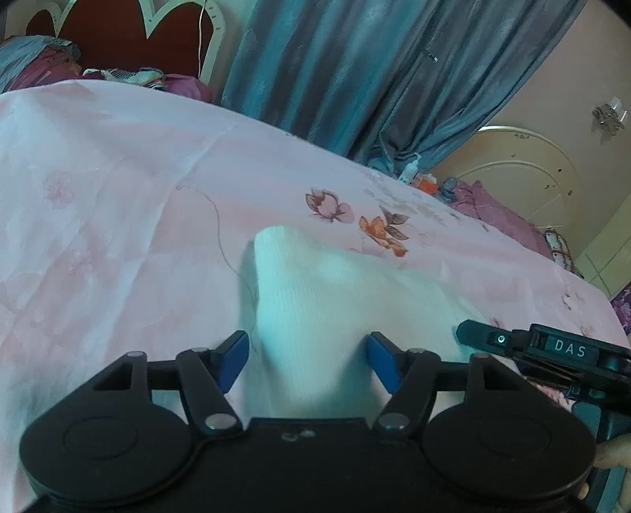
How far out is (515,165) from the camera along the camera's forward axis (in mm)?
1407

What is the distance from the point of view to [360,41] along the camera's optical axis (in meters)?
1.01

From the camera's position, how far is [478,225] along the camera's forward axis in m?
0.44

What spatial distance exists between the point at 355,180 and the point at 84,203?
0.29 metres

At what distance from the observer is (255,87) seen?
1.15 m

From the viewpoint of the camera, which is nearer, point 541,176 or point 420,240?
point 420,240

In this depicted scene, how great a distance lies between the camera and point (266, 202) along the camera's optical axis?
0.794 feet

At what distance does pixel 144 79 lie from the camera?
0.93 m

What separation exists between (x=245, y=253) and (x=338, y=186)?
152 mm

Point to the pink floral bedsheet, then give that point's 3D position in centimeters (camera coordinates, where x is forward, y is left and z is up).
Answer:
(118, 197), at (17.9, 14.0, 5.2)

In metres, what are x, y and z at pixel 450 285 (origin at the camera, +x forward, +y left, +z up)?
(0.285, -0.149, -0.018)

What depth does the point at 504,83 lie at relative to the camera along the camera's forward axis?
1.05m

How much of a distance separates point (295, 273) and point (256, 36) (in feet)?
4.36

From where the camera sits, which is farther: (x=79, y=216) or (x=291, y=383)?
(x=79, y=216)

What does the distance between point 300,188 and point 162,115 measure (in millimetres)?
187

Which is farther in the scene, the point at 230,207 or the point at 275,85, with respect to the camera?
the point at 275,85

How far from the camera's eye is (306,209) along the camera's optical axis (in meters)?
0.26

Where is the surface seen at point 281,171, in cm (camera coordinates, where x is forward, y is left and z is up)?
(28.4, 2.8, 9.7)

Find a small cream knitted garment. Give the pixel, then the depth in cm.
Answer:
(335, 300), 16.0 cm
